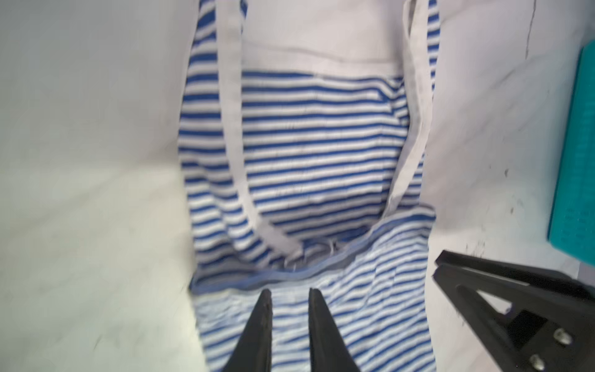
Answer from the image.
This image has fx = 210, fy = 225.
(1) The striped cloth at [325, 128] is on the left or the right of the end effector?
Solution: right
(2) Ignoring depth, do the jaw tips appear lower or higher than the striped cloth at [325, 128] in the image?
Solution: lower
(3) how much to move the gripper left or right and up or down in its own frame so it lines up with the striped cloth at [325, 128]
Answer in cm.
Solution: right 2.8, up 4.9
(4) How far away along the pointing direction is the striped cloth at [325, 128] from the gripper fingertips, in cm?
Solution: 10.7
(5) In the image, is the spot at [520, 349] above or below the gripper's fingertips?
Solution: below
